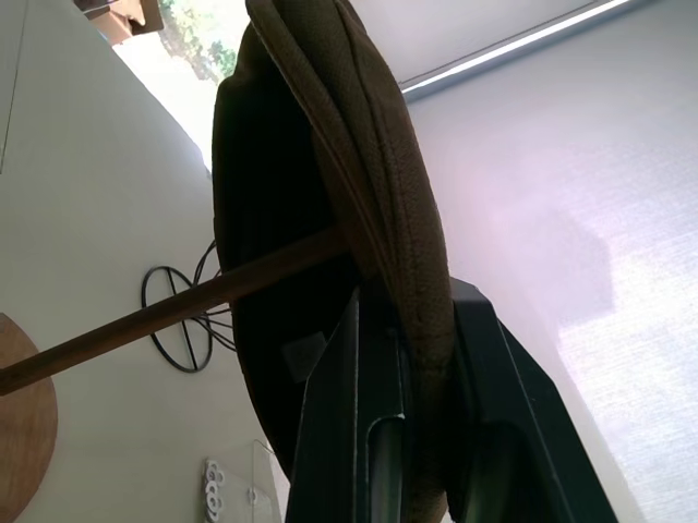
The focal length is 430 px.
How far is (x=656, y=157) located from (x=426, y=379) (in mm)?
858

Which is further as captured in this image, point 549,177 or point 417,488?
point 549,177

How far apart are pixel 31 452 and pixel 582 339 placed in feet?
2.190

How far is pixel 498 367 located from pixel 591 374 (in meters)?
0.660

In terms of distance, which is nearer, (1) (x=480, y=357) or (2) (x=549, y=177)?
(1) (x=480, y=357)

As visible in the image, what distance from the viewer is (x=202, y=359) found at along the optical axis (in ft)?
1.662

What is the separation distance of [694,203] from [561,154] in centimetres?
21.6

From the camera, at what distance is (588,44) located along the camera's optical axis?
83.6 centimetres

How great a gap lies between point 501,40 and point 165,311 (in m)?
0.987

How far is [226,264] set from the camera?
0.496ft

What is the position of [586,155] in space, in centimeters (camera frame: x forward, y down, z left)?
(76.1, -18.9, -43.3)

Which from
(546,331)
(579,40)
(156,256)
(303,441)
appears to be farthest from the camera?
(579,40)

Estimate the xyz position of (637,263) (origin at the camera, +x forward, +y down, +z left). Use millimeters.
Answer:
(661, 3, -456)

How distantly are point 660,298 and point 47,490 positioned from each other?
756mm

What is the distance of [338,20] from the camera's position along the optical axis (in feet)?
0.259

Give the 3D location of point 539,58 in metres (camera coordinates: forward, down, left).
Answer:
(0.860, -0.410, -0.395)

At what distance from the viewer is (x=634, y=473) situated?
0.545 m

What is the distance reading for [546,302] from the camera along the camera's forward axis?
0.684 meters

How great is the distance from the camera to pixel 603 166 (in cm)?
74.4

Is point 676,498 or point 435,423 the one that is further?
point 676,498

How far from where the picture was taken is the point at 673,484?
53.0 centimetres

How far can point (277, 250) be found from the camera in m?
0.131

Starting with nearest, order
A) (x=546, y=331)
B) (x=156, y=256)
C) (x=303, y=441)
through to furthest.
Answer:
(x=303, y=441) → (x=156, y=256) → (x=546, y=331)
